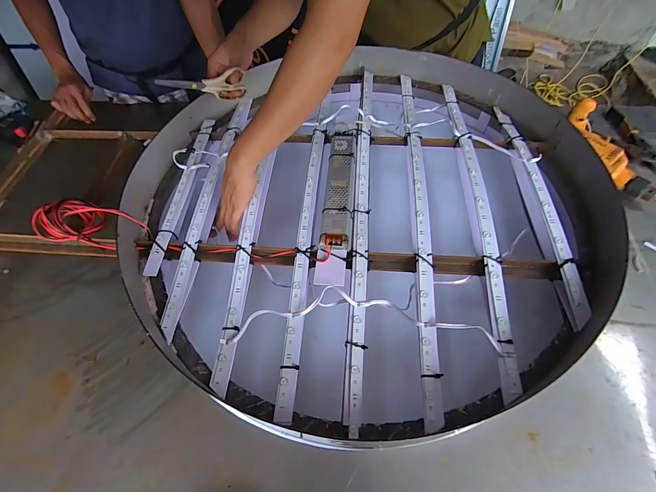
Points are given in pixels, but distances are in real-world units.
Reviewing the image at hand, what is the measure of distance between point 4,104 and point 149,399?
1.048 metres

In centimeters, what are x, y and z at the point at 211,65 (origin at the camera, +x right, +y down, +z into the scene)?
(-24.7, -38.4, 73.5)

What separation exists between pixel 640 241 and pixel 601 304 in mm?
367

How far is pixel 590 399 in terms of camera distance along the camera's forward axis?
1.842 feet

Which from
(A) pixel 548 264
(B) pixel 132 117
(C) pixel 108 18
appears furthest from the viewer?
(B) pixel 132 117

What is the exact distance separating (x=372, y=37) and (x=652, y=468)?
1019mm

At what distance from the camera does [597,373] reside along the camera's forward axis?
0.582 metres

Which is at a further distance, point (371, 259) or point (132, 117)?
point (132, 117)

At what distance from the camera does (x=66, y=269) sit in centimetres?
74.1

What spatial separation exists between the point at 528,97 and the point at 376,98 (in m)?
0.355

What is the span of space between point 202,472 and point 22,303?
1.727ft

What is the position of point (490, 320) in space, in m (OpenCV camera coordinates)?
(0.264, 0.121, 0.558)

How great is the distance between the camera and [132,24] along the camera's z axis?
2.808ft

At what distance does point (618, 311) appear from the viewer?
0.649m

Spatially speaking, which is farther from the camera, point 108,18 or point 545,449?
point 108,18

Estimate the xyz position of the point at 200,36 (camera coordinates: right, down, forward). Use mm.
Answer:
(-341, -559, 920)

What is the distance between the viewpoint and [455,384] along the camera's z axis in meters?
0.596

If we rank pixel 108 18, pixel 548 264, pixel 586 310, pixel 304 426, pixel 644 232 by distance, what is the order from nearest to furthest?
pixel 304 426 < pixel 586 310 < pixel 548 264 < pixel 644 232 < pixel 108 18

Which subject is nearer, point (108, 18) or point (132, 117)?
point (108, 18)

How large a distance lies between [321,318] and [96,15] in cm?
92.2

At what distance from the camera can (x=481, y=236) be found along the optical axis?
0.623m

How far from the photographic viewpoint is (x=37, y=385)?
0.620 m

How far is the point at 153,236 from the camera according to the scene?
25.82 inches
